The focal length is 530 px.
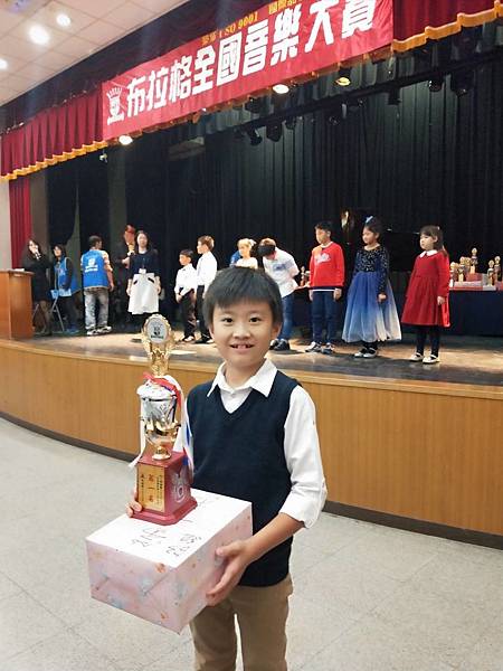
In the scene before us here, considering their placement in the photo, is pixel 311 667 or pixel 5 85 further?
pixel 5 85

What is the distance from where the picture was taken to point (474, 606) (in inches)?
66.8

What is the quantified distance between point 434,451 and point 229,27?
3185mm

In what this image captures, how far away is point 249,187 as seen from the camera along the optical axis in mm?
7730

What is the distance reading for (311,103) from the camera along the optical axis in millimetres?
5758

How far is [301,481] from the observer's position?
873mm

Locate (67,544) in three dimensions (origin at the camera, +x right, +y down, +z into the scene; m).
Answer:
(-0.76, 0.86, 2.19)

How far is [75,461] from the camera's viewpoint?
3334 mm

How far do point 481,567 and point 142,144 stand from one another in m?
7.28

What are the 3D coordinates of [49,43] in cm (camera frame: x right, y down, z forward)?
(-192, -279, 507)

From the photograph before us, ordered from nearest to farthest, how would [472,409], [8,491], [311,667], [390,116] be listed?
1. [311,667]
2. [472,409]
3. [8,491]
4. [390,116]

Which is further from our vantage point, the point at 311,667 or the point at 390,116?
the point at 390,116

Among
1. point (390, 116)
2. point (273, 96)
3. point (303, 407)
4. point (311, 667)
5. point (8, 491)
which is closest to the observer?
point (303, 407)

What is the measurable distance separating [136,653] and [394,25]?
311 cm

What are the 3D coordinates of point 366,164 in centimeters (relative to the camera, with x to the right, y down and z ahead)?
(144, -214, 670)

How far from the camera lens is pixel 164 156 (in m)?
8.07

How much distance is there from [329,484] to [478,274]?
125 inches

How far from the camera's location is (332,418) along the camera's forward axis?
247 cm

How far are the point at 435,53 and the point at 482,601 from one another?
13.2ft

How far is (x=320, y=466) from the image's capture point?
88 cm

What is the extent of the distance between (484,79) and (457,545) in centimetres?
528

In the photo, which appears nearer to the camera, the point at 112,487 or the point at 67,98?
the point at 112,487

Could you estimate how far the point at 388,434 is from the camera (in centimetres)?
231
